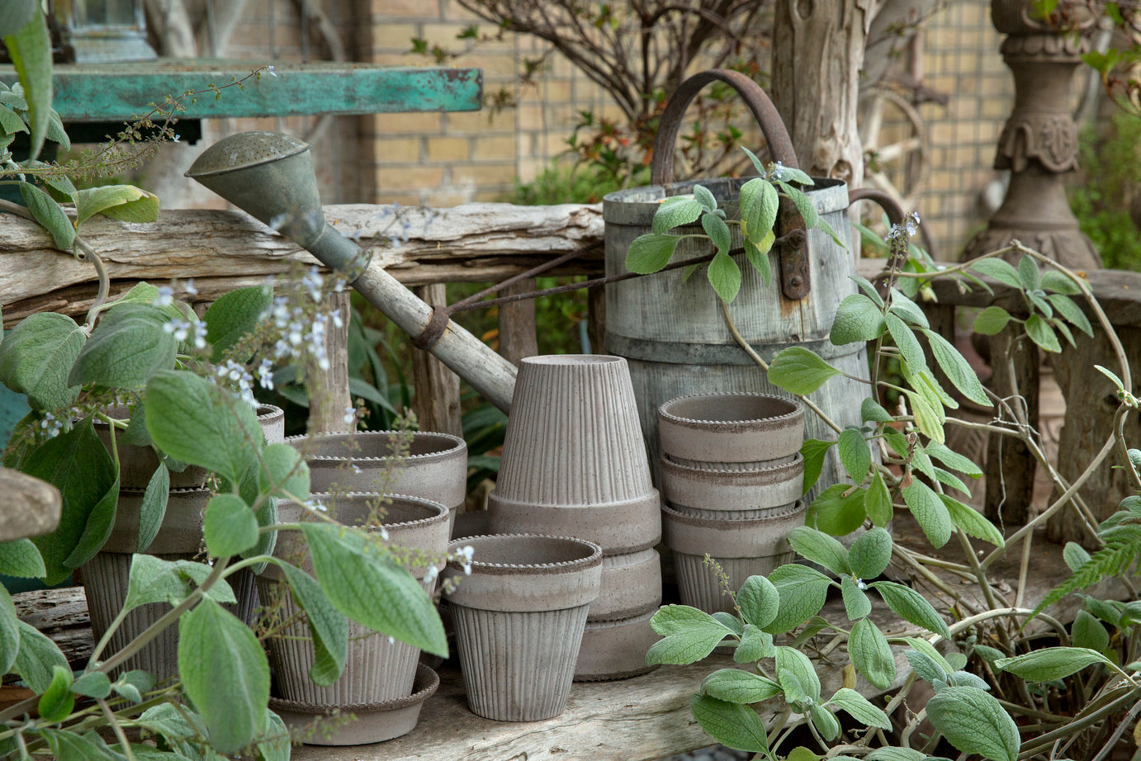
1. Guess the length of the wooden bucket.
~1.2 feet
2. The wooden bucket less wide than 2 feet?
yes
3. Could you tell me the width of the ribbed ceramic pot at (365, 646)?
~0.4 feet
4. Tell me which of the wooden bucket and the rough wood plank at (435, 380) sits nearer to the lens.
the wooden bucket
